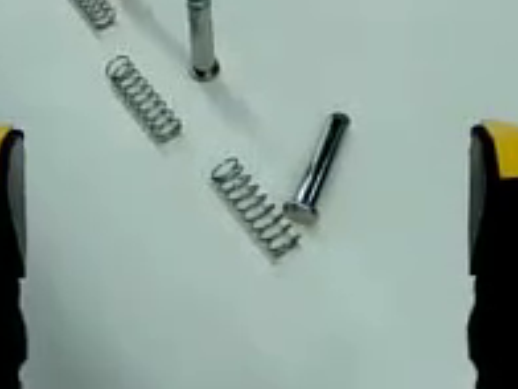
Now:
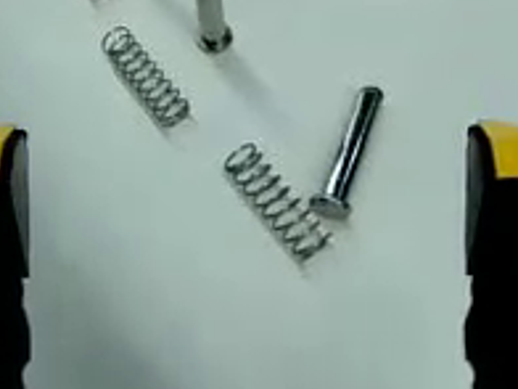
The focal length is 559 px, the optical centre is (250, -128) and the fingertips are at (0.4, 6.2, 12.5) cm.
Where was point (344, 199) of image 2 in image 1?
[313, 206]
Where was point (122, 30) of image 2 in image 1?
[123, 59]
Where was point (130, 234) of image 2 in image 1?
[128, 234]
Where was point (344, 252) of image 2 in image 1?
[313, 252]
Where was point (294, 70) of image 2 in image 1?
[276, 96]
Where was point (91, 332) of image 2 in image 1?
[89, 335]
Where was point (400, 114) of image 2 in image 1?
[361, 137]
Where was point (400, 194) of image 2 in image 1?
[362, 203]
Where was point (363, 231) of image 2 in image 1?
[328, 234]
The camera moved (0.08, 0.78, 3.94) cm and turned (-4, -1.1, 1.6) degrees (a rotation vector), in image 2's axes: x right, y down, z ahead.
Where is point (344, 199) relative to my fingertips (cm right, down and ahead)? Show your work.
Same point in image 1: (313, 206)
Lens distortion: too large to triangulate
Depth ≈ 18.3 cm
Right of the camera ≈ 3.6 cm
Down from the camera ≈ 12.3 cm
Offset = (right, down, depth) - fingertips = (3.6, 12.3, 18.3) - (0.4, 6.2, 12.5) = (3.2, 6.1, 5.8) cm
Between the fingers? no
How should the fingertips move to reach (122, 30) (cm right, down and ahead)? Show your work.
Same point in image 1: (123, 59)
Lens distortion: large, but it has little effect on this depth
Corrected for the turn = (123, 59) rotated by (4, 1.1, -1.6) degrees = (141, 19)
Shift in x = 141 - 122 = 19 px
Pixels from centre = 141 - 250 = -109 px
Depth = (focal length × move right - pixels from centre × move ahead) / shift = (559 × 0.08 - (-109) × 3.94) / 19 = (44.72 - (-429.46)) / 19 = 474.18 / 19 = 25.0 cm
Right of the camera ≈ -5.9 cm
Down from the camera ≈ 7.3 cm
Offset = (right, down, depth) - fingertips = (-5.9, 7.3, 25.0) - (0.4, 6.2, 12.5) = (-6.3, 1.1, 12.5) cm
Between the fingers? no
